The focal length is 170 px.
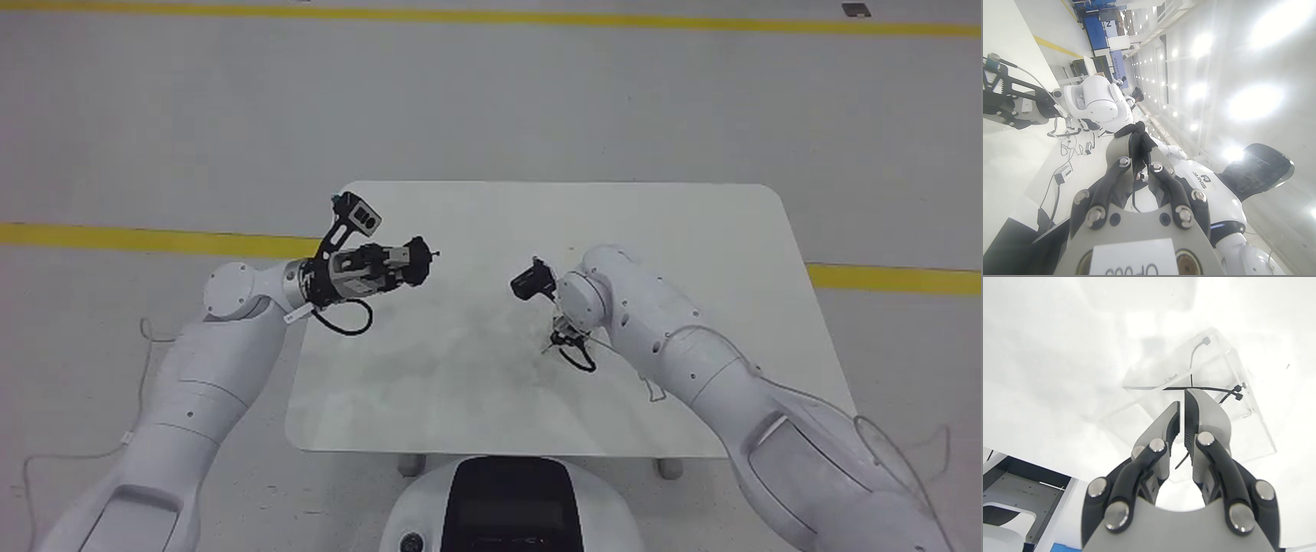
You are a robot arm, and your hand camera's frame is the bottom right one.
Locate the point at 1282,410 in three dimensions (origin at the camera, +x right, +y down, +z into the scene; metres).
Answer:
(0.123, -0.004, 0.131)

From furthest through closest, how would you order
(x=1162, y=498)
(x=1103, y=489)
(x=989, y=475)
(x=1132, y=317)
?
1. (x=989, y=475)
2. (x=1162, y=498)
3. (x=1132, y=317)
4. (x=1103, y=489)

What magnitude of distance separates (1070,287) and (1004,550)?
1.420ft

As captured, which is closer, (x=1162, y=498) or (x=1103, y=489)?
(x=1103, y=489)

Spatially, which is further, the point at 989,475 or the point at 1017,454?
the point at 989,475

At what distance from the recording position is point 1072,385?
15.2 cm

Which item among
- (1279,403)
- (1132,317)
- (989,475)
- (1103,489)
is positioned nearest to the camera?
(1103,489)

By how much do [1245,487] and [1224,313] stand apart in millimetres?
100

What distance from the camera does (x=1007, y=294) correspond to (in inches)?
4.49

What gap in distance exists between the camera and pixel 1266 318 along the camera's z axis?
8.9 cm

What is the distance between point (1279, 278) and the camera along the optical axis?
0.248 ft

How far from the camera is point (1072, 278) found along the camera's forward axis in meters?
0.100

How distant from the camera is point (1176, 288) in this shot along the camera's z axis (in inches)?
3.56

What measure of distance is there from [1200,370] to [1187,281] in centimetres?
5.8

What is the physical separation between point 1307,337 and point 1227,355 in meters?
0.055

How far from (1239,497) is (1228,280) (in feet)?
0.372

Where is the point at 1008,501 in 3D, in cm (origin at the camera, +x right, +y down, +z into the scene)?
(-39.1, 24.4, 58.6)

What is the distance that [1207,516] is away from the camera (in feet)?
0.201

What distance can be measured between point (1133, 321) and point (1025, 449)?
20.1 cm

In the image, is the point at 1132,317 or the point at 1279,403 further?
the point at 1279,403

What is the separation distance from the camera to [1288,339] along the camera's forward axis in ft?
0.307

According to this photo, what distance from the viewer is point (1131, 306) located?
10.2cm

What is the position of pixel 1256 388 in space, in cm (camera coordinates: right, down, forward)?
(9.0, -2.2, 12.2)
